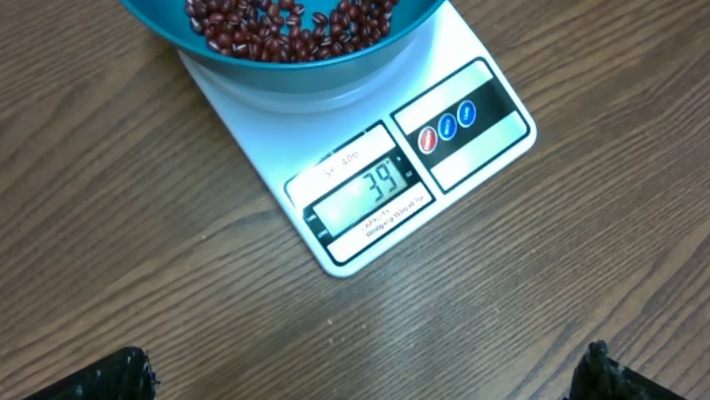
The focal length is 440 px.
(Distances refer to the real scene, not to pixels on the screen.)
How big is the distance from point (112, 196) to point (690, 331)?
0.354m

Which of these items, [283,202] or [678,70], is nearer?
[283,202]

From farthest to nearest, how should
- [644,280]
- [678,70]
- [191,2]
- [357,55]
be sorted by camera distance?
[678,70], [644,280], [191,2], [357,55]

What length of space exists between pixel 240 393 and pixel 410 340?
9.9 centimetres

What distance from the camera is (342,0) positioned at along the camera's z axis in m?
0.244

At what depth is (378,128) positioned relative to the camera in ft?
0.822

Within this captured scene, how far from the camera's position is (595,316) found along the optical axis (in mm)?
256

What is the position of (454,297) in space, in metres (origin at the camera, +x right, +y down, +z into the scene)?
(0.059, 0.057, 0.255)

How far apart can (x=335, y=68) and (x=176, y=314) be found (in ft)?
0.538

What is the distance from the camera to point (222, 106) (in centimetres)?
24.9

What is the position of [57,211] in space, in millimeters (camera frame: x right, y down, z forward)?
(-171, 7, 257)

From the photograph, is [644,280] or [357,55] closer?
[357,55]

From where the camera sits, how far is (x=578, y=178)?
0.272 m

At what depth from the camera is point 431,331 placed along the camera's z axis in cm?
25.1

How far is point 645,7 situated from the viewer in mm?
298

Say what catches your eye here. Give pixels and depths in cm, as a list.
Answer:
- bowl (289,76): 18.4 cm
- scale (476,121): 25.8 cm

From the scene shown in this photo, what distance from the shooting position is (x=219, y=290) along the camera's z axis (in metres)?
0.251

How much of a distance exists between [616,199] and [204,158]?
0.254 metres
